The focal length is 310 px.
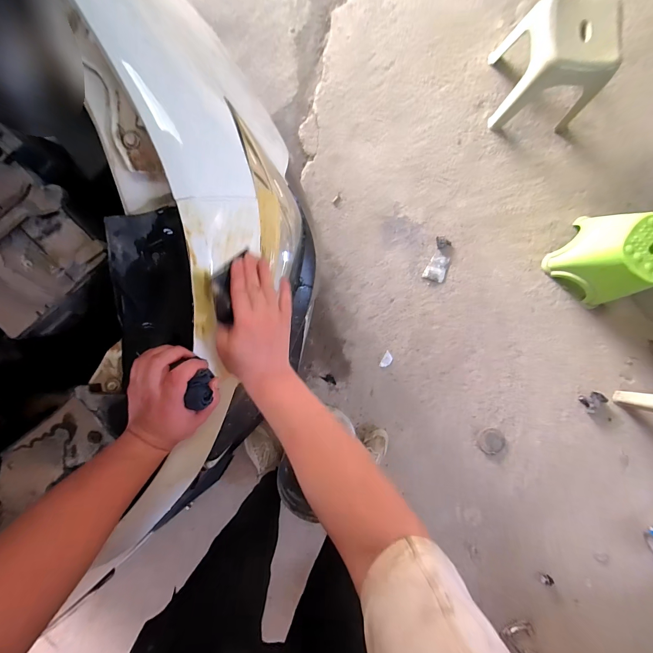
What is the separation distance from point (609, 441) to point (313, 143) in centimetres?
177.3

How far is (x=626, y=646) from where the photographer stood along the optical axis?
4.502ft

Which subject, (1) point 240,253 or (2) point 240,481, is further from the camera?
(2) point 240,481

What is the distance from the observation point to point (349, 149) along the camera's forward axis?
51.10 inches

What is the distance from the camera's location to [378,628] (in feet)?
0.916

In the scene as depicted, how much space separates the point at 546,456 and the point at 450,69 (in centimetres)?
169.7

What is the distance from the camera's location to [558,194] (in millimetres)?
1319

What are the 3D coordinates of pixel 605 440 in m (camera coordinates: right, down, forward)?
(1.179, 0.479, 1.343)

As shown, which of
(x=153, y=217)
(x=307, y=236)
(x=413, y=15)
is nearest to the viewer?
(x=153, y=217)

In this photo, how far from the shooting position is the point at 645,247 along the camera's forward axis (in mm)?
1061

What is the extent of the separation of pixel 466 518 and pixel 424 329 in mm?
820

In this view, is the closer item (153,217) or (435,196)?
(153,217)

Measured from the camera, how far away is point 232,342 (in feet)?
1.264

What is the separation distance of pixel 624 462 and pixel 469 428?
26.81 inches

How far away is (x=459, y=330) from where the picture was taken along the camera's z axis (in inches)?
53.11

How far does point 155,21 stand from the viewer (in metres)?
0.429

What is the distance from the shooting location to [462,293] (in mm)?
1329

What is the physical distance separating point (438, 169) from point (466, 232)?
0.292m

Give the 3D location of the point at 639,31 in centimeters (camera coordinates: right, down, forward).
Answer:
(144.0, -136.2, 139.4)

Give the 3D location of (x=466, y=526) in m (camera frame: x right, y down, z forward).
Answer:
(0.590, 0.840, 1.358)

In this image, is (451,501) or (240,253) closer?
(240,253)

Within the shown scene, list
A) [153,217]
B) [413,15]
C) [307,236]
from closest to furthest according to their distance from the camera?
[153,217]
[307,236]
[413,15]

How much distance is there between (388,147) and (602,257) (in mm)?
909
